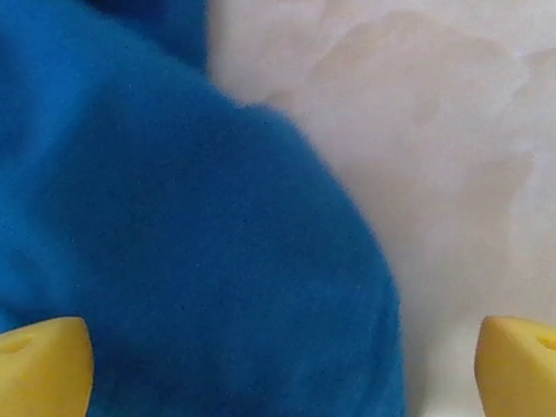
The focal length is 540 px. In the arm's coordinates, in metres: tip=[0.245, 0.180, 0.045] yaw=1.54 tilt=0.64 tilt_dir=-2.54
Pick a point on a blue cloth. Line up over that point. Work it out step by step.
Blue cloth: pixel (176, 251)
Where the gripper would land: (315, 321)
Offset right in the picture ≈ -0.024 m
Offset up in the picture ≈ 0.014 m
Picture right, in the arm's axes = (cos(yaw), sin(yaw)) = (cos(1.54), sin(1.54)) = (0.031, 1.000)
Picture up, in the arm's axes = (-sin(yaw), cos(yaw)) = (-1.000, 0.031)
Move = offset right * picture right + offset up * picture up = -0.024 * (0.031, 1.000) + 0.014 * (-1.000, 0.031) = (-0.015, -0.024) m
Goal = tip + move = (0.245, 0.180) + (-0.015, -0.024) = (0.230, 0.156) m
Length of the move = sqrt((-0.015)^2 + (-0.024)^2) = 0.028 m
Already lined up (within 0.02 m)? 0.028 >= 0.02, so no
